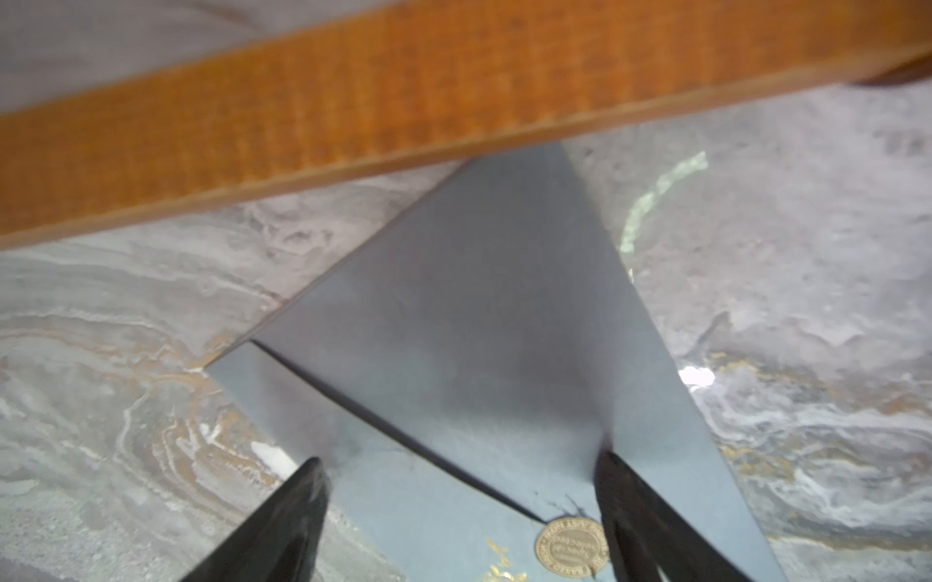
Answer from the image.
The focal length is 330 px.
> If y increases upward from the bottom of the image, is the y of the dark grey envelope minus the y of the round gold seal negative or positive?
Positive
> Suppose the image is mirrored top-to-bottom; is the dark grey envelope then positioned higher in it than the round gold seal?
No
